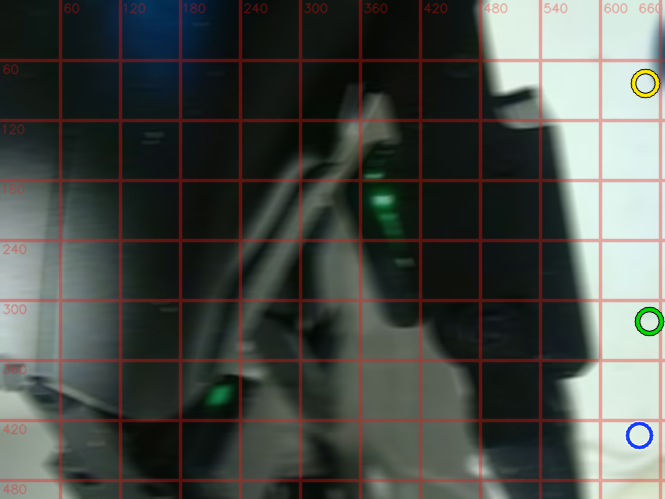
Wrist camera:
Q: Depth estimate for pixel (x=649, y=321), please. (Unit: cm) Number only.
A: 33.9
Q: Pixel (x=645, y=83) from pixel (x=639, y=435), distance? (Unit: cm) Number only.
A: 20.8
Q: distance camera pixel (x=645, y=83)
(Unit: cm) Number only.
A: 32.7
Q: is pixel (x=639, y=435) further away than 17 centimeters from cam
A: yep
